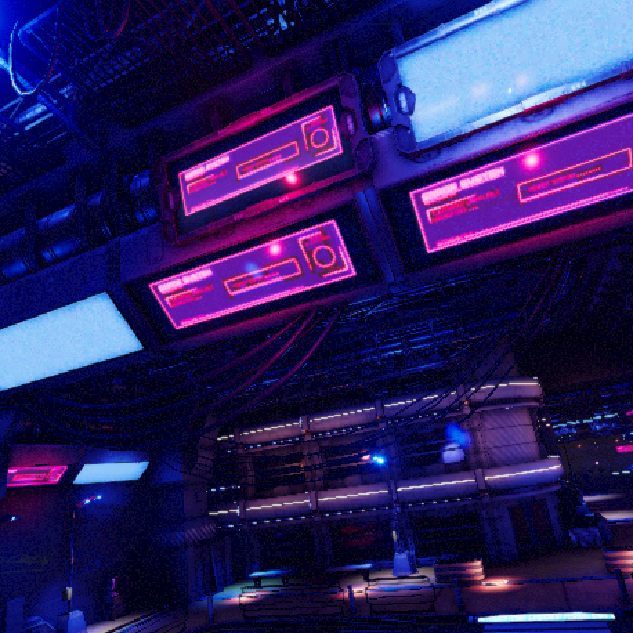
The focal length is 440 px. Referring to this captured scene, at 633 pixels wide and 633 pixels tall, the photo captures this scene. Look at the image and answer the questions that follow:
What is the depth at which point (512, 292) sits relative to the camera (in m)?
21.0

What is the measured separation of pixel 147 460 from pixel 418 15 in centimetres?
2672

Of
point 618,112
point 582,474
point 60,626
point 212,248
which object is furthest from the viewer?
point 582,474

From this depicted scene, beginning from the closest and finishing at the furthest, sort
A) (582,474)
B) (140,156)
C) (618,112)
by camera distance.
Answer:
(618,112), (140,156), (582,474)

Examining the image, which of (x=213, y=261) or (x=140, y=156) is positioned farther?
(x=140, y=156)

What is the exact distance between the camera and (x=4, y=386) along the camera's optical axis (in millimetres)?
10714

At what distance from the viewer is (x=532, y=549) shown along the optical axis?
22224mm

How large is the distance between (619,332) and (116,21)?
30.0 meters

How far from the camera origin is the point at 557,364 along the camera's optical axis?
30078 mm

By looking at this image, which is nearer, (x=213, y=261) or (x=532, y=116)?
(x=532, y=116)

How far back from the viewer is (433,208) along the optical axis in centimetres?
665

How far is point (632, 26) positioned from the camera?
5.32 m

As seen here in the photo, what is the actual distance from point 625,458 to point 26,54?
91363 mm

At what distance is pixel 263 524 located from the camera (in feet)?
89.3

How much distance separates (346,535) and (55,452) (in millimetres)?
16324

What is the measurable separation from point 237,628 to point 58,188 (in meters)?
18.4

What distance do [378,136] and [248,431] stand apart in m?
25.1

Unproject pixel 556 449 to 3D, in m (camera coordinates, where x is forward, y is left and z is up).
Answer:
(28.82, -16.45, -9.15)

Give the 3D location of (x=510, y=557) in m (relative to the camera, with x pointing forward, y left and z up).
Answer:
(21.41, -9.98, -12.38)

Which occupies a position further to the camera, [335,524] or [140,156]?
[335,524]

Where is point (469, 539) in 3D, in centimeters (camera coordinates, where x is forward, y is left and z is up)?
(2287, -833, -1214)

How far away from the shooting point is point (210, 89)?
8519 millimetres

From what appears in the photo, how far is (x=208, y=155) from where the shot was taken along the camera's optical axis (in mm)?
7680
